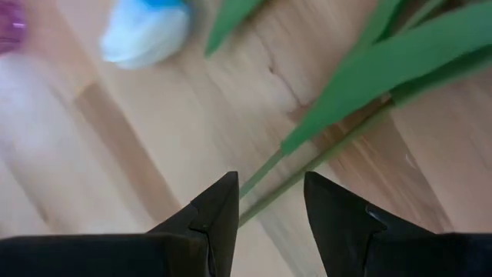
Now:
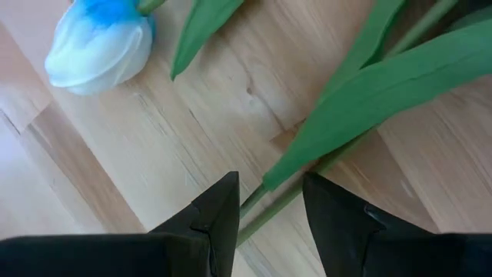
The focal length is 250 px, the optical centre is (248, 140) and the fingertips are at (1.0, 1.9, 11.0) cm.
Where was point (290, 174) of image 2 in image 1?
[304, 140]
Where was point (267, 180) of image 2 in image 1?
[283, 146]
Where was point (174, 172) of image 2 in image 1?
[205, 147]
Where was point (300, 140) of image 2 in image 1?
[315, 111]
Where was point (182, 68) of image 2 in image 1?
[214, 49]
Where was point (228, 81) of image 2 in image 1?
[253, 62]
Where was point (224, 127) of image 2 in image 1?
[248, 103]
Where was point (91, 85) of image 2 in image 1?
[137, 61]
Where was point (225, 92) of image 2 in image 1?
[251, 72]
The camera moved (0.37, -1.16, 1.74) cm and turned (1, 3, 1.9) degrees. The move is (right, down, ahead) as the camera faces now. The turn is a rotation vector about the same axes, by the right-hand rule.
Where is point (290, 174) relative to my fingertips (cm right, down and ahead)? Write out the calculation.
In image 1: (304, 140)
Lens distortion: small
Corrected for the turn = (304, 140) rotated by (-1, -3, -1.9) degrees = (290, 143)
Disparity in y = 143 - 174 = -31 px
Pixels from centre = 143 - 140 = 3 px
Depth = (focal length × move down - pixels from centre × move ahead) / disparity = (250 × (-1.16) - 3 × 1.74) / (-31) = (-290 - 5.22) / (-31) = -295.22 / (-31) = 9.5 cm
Right of the camera = (x - centre x) × depth / focal length = (290 - 248) × 9.5 / 250 = 1.6 cm
Down from the camera = (y - centre y) × depth / focal length = (174 - 140) × 9.5 / 250 = 1.3 cm
From the fingertips = (right, down, depth) - fingertips = (1.6, 1.3, 9.5) - (1.0, 1.9, 11.0) = (0.6, -0.6, -1.5) cm
Is that point where the fingertips would close? maybe
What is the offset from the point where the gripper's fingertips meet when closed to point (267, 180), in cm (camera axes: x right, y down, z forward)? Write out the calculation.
In image 1: (283, 146)
Lens distortion: small
Corrected for the turn = (283, 146) rotated by (-1, -3, -1.9) degrees = (270, 149)
Disparity in y = 149 - 180 = -31 px
Pixels from centre = 149 - 140 = 9 px
Depth = (focal length × move down - pixels from centre × move ahead) / disparity = (250 × (-1.16) - 9 × 1.74) / (-31) = (-290 - 15.66) / (-31) = -305.66 / (-31) = 9.9 cm
Right of the camera = (x - centre x) × depth / focal length = (267 - 248) × 9.9 / 250 = 0.8 cm
Down from the camera = (y - centre y) × depth / focal length = (180 - 140) × 9.9 / 250 = 1.6 cm
From the fingertips = (right, down, depth) - fingertips = (0.8, 1.6, 9.9) - (1.0, 1.9, 11.0) = (-0.2, -0.3, -1.1) cm
Is that point where the fingertips would close? yes
